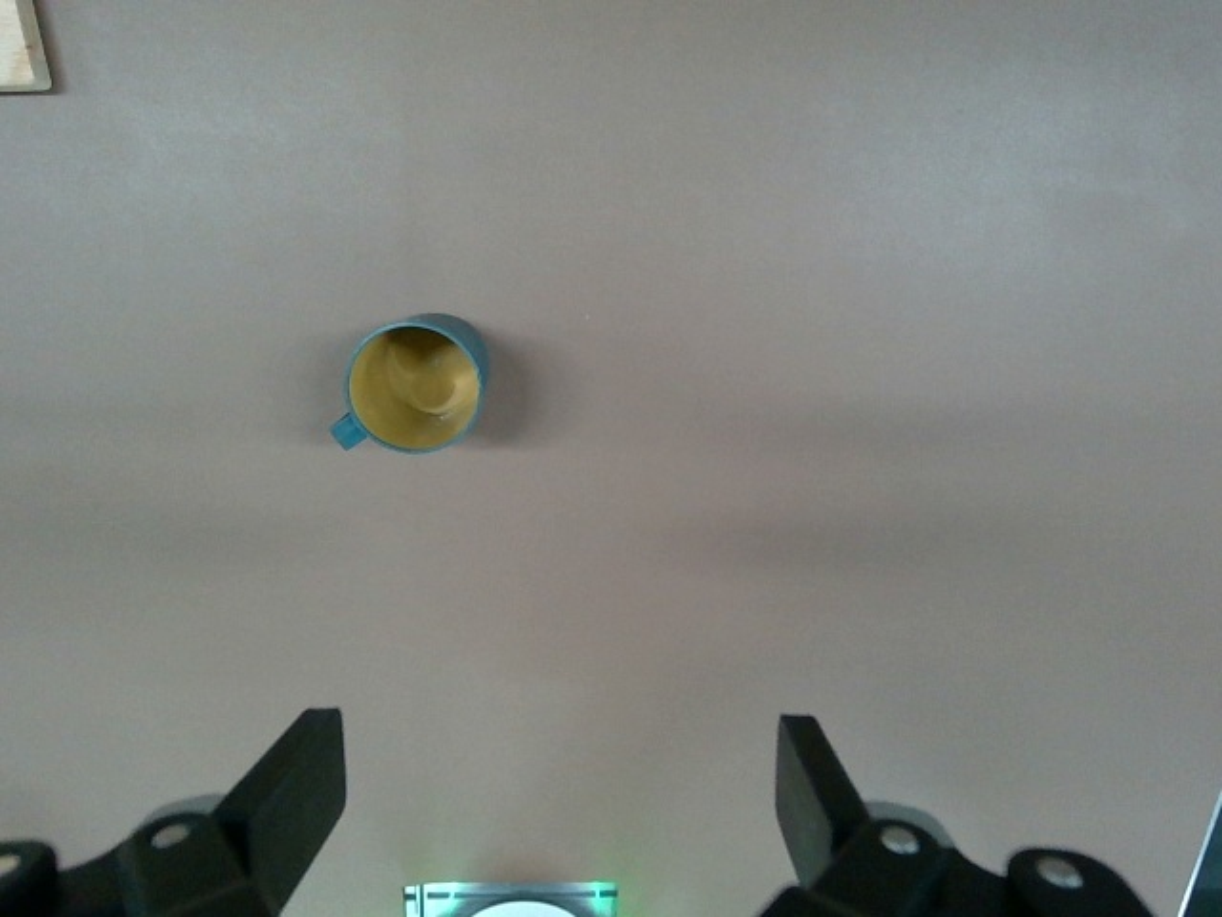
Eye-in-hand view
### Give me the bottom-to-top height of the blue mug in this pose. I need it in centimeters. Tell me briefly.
Its top is 8.7 cm up.

